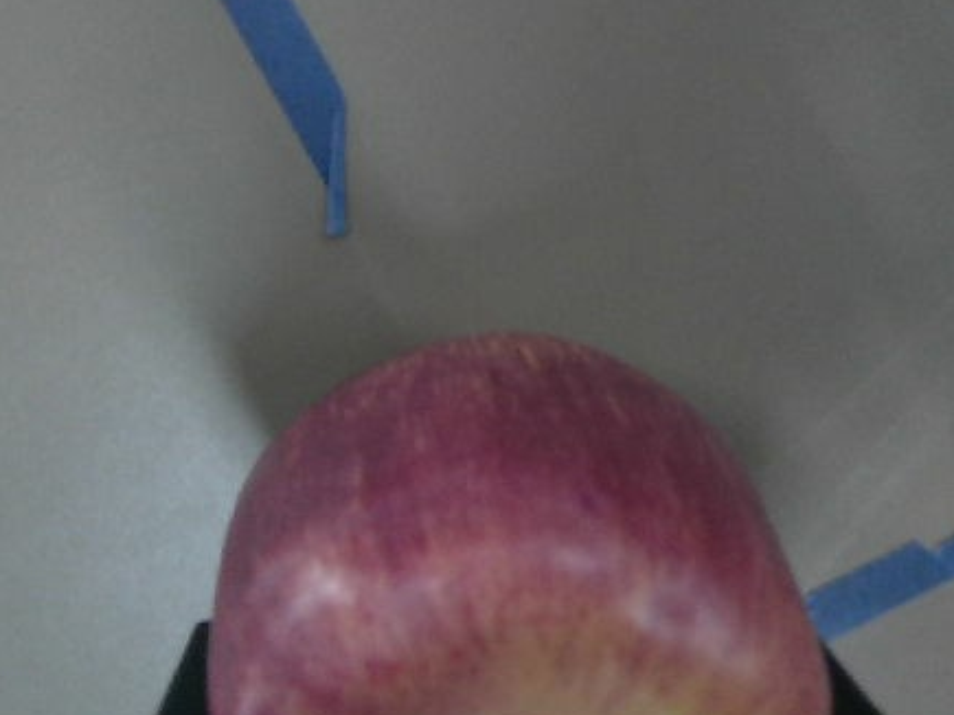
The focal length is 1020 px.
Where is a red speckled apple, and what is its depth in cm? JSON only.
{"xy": [509, 597], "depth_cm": 10.6}
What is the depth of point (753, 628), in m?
0.11
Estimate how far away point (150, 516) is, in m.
0.18
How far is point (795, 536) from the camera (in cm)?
17.5
